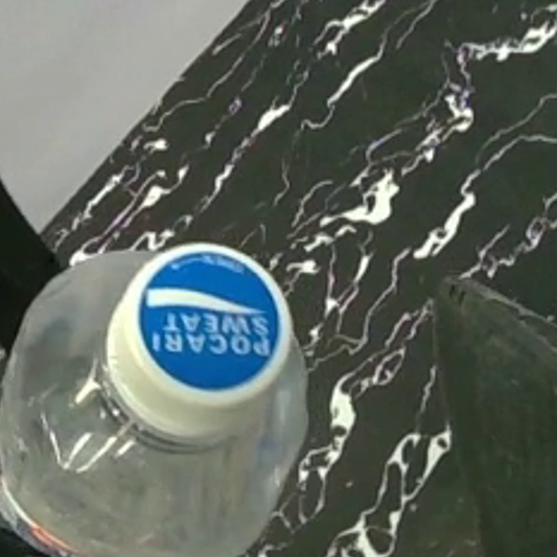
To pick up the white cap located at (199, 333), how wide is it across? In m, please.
0.029

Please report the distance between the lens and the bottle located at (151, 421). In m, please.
0.167

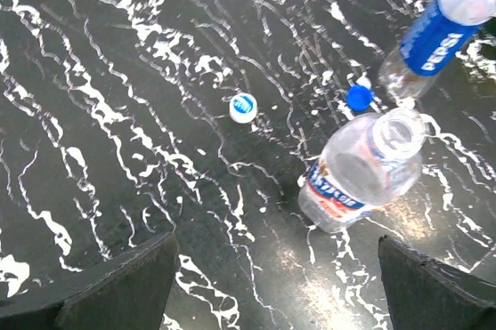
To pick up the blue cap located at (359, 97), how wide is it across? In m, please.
0.031

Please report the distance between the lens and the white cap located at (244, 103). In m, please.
0.396

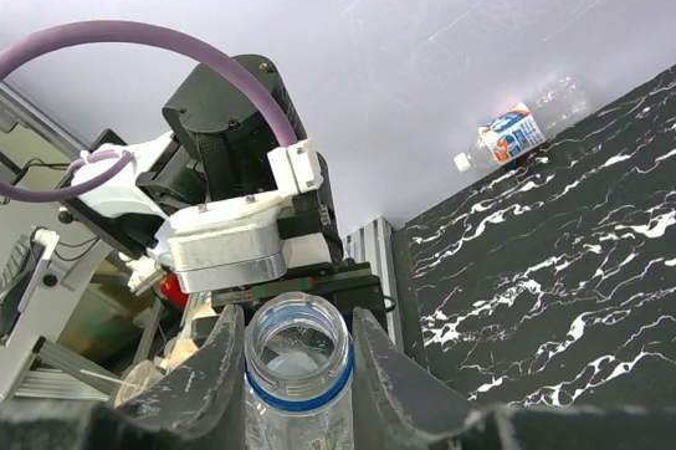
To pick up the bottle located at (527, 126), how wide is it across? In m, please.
0.063

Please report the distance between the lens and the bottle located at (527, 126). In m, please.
0.680

